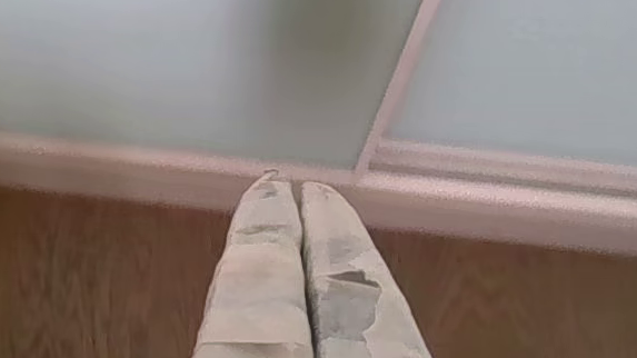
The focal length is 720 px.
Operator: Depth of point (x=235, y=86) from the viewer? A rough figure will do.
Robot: 612 millimeters
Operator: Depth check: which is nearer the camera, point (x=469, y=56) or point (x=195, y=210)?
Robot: point (x=469, y=56)
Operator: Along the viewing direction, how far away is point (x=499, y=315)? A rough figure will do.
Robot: 759 millimeters
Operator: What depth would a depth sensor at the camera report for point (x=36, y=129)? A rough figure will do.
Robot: 678 millimeters
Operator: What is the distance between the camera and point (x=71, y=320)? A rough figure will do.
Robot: 677 millimeters
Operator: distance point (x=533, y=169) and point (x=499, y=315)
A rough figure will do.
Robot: 166 millimeters
